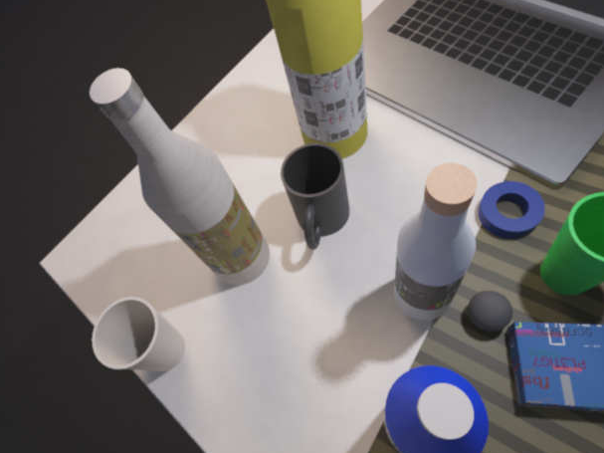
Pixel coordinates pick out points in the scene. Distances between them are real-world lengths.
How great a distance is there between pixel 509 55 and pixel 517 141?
0.136 metres

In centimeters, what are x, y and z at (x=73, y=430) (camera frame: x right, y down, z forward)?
(-60.7, 54.0, 111.1)

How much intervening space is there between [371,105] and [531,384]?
0.388 meters

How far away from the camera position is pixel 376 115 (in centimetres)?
60.6

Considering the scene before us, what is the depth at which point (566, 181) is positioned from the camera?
20.00 inches

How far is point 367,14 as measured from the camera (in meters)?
0.694

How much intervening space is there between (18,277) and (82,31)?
114.8 cm

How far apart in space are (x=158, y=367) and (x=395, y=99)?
0.447 metres

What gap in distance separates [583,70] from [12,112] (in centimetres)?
193.5

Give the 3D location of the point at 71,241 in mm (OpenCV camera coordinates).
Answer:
(-330, 21, 600)

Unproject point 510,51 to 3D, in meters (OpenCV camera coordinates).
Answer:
(0.271, -0.229, 0.596)

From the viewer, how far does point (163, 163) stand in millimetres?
332

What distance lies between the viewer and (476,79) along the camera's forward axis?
587mm

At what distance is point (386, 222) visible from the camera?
535mm

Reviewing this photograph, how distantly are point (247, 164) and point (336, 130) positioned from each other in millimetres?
143

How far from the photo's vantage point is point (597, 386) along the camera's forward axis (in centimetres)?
40.3

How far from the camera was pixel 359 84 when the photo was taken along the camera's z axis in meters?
0.490

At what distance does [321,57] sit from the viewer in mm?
429
